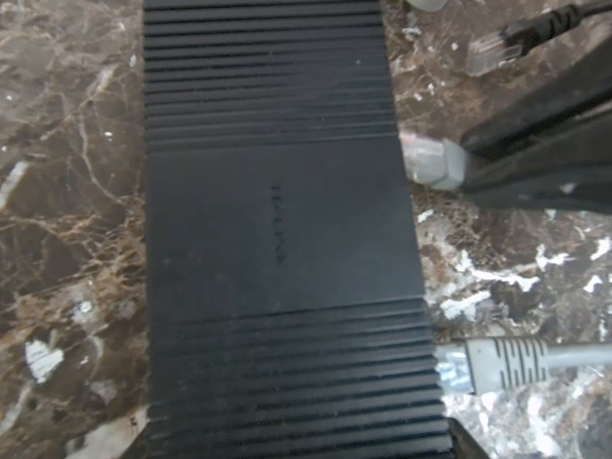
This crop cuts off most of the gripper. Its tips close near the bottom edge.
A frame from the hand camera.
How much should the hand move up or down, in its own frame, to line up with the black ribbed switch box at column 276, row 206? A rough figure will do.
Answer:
up: 6 centimetres
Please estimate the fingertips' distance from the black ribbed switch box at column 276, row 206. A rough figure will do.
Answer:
approximately 6 centimetres
